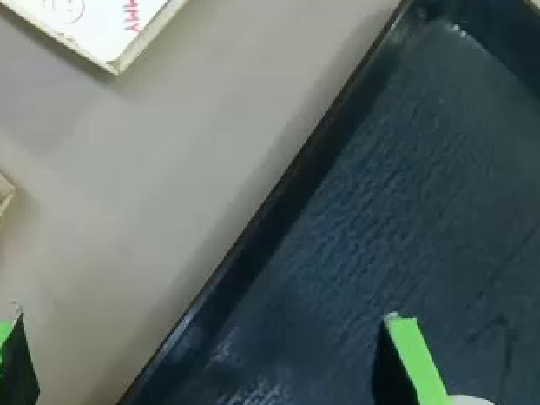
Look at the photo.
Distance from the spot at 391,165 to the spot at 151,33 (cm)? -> The distance is about 11.8 centimetres.
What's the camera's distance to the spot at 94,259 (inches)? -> Somewhere near 9.6 inches.
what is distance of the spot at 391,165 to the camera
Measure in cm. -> Its depth is about 27.3 centimetres.
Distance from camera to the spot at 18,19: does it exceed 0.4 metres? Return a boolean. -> false
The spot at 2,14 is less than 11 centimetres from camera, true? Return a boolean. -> false
